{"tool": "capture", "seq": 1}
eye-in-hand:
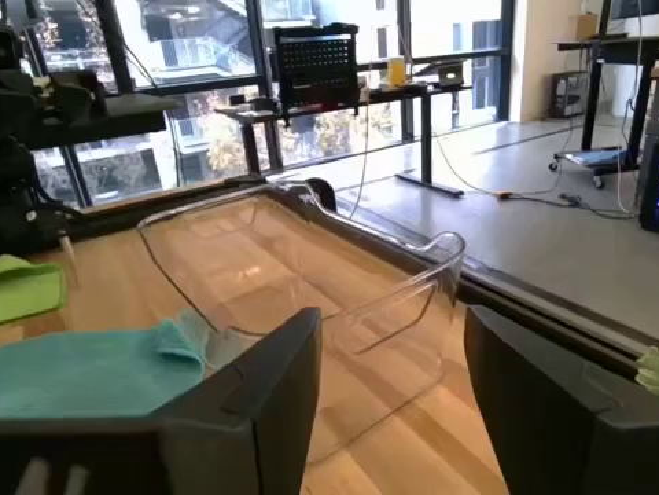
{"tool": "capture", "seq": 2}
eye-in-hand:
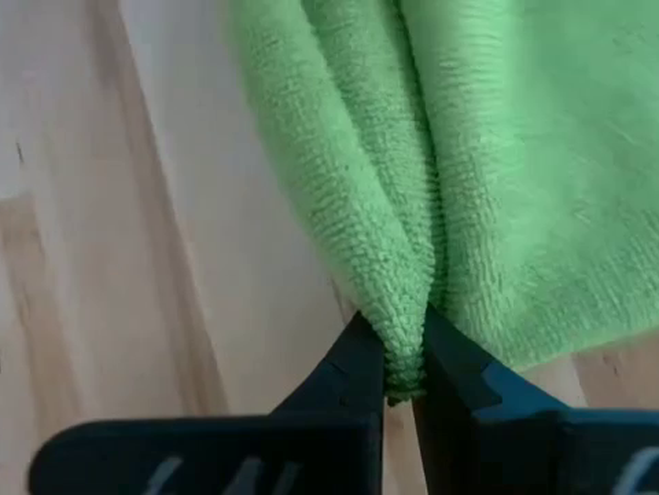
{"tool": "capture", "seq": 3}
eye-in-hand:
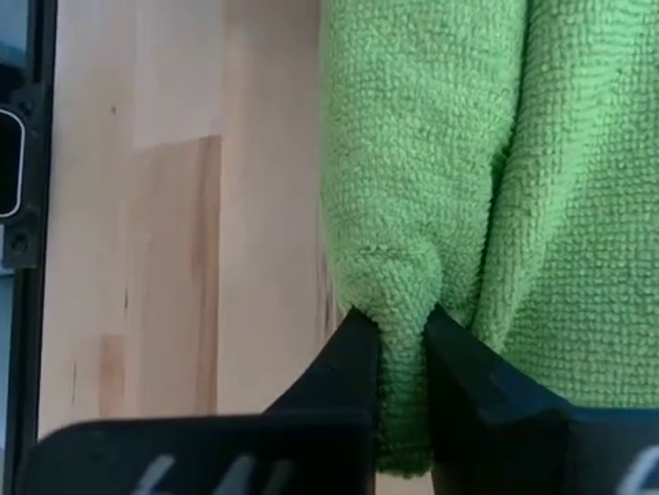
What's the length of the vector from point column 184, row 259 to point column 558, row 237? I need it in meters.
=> 0.11 m
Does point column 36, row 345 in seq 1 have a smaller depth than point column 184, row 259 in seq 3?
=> no
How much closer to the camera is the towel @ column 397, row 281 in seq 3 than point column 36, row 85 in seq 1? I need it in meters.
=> 0.42 m
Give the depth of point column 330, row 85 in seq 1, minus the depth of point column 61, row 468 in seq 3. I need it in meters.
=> 2.74 m
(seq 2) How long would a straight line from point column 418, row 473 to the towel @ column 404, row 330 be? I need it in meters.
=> 0.05 m
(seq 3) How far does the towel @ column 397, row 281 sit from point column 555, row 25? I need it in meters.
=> 0.07 m
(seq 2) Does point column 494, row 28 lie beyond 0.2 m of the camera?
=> no
